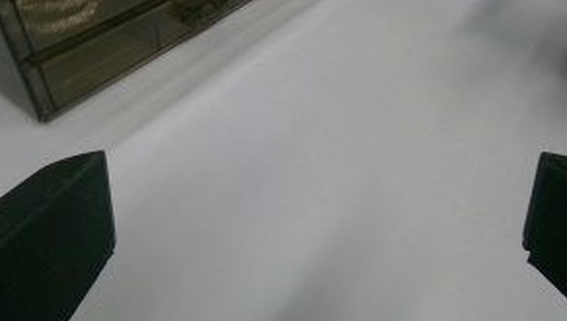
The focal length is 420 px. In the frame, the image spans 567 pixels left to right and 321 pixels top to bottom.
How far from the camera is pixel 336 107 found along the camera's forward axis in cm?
25.7

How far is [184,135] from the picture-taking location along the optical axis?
0.23 meters

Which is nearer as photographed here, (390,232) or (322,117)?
(390,232)

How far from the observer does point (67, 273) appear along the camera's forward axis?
7.5 cm

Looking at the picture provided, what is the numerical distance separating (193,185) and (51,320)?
0.457 feet

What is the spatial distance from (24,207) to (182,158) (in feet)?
0.50

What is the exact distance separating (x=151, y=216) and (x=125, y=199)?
1.6cm

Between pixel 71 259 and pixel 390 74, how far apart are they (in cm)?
24.7

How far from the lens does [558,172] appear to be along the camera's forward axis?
0.08 m

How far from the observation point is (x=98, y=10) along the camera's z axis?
20.5 cm

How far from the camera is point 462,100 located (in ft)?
0.91

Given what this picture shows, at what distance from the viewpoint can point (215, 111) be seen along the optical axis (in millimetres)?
243

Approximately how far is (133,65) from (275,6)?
0.415ft

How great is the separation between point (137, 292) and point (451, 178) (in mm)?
169

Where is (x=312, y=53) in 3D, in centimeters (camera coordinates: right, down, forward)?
(2.0, -7.4, 28.9)

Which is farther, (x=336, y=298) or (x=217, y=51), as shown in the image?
(x=217, y=51)

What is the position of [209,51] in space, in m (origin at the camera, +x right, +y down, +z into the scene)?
(-0.049, -0.072, 0.275)

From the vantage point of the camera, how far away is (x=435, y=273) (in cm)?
19.7

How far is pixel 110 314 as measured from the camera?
0.17 metres

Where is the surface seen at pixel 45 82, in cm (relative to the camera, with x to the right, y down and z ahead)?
(-11.5, -3.8, 20.0)

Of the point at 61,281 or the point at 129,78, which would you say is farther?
the point at 129,78

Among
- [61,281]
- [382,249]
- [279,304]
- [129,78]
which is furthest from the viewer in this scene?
[129,78]

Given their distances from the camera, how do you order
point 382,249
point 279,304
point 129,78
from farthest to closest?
point 129,78 → point 382,249 → point 279,304
